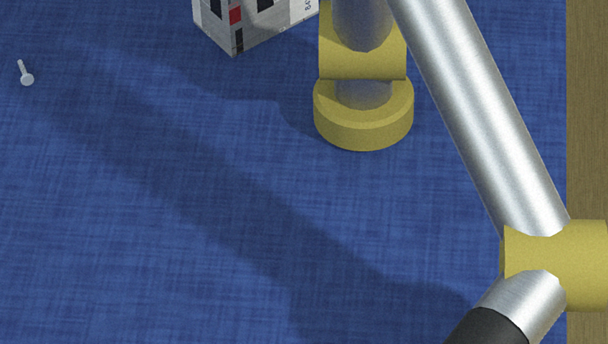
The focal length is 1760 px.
Operator: How far does the bolt at (26, 76) sit from the spot at (545, 66)?
Robot: 47 centimetres.
Operator: Depth estimate for the bolt at (26, 76), please.
Robot: 158 centimetres.
Operator: What's the distance to the spot at (428, 246) from the camera position?
Robot: 144 centimetres.
Operator: Give an estimate of the distance between the spot at (315, 103) and the spot at (571, 340).
Robot: 82 centimetres.
Operator: What's the z-distance of the spot at (545, 66) from the camera?
Robot: 159 centimetres.
Operator: I'd like the distance from the camera to the spot at (315, 103).
Robot: 152 centimetres.
